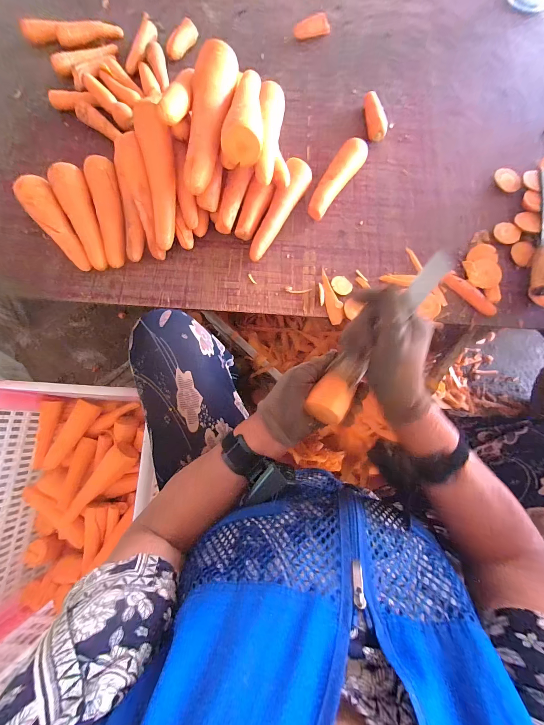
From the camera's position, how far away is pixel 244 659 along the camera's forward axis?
0.172m

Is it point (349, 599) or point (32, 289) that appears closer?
point (349, 599)

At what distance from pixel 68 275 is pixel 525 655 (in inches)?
28.20

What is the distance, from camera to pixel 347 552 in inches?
9.90

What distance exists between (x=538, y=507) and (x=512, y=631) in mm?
198

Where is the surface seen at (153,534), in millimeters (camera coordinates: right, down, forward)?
(-133, 194, 307)

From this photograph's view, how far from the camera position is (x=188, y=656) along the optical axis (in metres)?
0.173

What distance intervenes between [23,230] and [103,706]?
26.55 inches

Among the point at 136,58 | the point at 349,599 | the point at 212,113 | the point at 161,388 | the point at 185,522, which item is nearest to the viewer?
the point at 349,599

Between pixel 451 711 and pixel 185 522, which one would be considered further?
pixel 185 522

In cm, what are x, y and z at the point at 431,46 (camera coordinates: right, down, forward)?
(37.6, -74.8, 64.4)

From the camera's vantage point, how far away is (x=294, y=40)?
63.7 cm

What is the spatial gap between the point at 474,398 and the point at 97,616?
91.7 centimetres

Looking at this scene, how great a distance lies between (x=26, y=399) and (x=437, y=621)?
2.573 ft

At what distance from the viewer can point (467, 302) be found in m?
0.475

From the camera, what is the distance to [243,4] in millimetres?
657

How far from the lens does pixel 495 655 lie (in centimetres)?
18.6

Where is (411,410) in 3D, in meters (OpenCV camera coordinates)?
(0.148, 0.051, 0.288)

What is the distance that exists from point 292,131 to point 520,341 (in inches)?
33.35

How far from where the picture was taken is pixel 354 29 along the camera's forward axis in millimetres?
651

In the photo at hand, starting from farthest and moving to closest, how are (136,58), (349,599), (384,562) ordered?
(136,58)
(384,562)
(349,599)

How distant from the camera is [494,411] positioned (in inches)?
30.13

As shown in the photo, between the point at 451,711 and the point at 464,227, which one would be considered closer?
the point at 451,711
